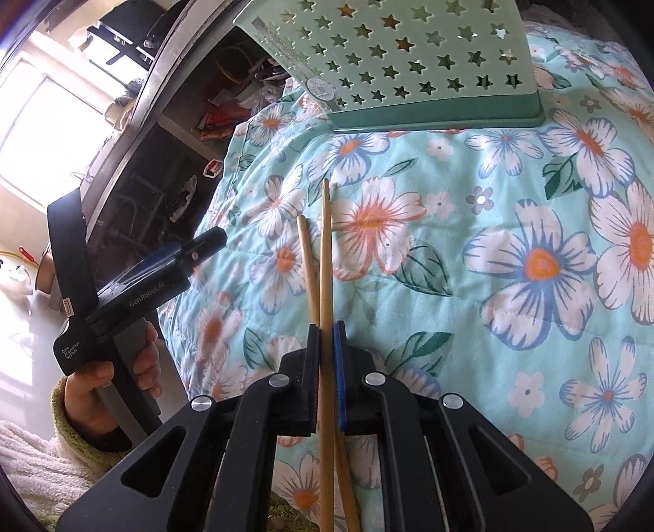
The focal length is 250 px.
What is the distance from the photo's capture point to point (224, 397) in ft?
0.52

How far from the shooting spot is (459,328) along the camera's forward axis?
98 mm

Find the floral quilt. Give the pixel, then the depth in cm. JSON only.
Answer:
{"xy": [469, 254], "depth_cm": 10.4}

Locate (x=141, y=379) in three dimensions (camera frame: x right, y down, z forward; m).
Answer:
(-0.147, 0.088, 0.149)

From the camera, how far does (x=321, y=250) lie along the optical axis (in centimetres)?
14.7

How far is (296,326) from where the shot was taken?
14.8 cm

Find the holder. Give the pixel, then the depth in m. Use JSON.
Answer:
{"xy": [409, 62], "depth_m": 0.102}

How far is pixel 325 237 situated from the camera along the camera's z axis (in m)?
0.15

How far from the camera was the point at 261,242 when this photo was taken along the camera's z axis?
197 mm

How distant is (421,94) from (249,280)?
18.1 centimetres

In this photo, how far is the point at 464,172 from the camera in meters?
0.12

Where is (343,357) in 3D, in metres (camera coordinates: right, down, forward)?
(0.007, 0.033, 0.092)

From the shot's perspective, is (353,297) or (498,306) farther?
(353,297)

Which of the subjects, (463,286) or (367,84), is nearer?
(463,286)

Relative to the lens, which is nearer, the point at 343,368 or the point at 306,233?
the point at 343,368

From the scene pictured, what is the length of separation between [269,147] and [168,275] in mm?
185

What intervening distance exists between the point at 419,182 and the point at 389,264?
0.168ft

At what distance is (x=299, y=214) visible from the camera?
183 millimetres

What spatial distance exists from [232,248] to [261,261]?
49 mm
